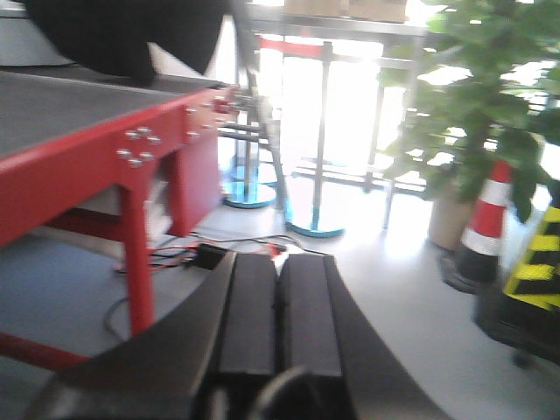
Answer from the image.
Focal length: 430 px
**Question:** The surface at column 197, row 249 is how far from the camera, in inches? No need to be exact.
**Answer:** ~69 inches

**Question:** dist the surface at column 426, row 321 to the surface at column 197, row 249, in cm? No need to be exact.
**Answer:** ~89 centimeters

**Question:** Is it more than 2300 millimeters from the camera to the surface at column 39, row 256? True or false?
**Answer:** false

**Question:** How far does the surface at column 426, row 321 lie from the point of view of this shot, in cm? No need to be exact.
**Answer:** ~145 centimeters

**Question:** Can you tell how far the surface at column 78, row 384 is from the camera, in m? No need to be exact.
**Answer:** ~0.06 meters

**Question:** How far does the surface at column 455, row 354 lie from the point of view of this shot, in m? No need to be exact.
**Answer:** ~1.30 meters

